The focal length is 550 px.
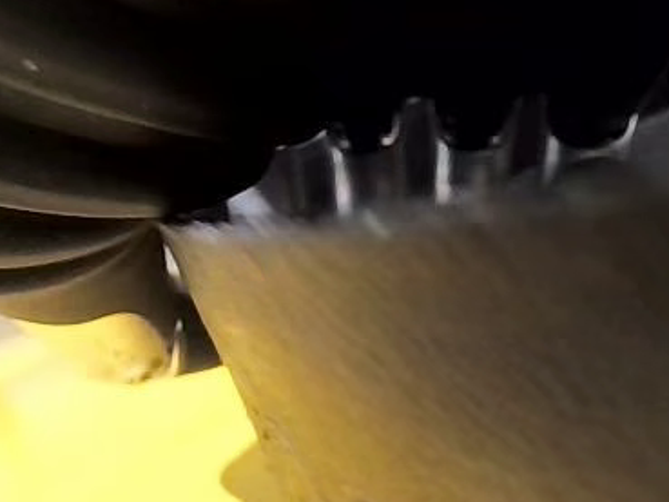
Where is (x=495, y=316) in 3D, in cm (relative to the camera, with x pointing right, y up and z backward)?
(2.2, -0.9, -7.3)

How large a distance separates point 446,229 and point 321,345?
1.6 centimetres

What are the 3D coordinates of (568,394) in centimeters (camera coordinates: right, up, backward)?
(3.3, -2.0, -7.2)

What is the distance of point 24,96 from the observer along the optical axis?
0.07 meters

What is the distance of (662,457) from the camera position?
0.229ft

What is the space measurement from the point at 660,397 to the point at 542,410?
0.82 inches

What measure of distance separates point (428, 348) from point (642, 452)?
4.7cm

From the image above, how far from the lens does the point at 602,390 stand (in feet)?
0.24

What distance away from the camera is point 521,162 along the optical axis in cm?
6.6

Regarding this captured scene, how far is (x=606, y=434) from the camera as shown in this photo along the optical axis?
0.235 ft

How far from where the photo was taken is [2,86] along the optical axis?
7.2 cm

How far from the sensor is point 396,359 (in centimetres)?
4.7

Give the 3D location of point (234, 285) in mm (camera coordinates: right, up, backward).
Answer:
(-10, -4, -55)

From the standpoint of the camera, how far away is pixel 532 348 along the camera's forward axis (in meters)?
0.07

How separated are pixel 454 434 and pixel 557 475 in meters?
0.01

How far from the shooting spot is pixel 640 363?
0.238 ft

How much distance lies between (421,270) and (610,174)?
0.053 feet
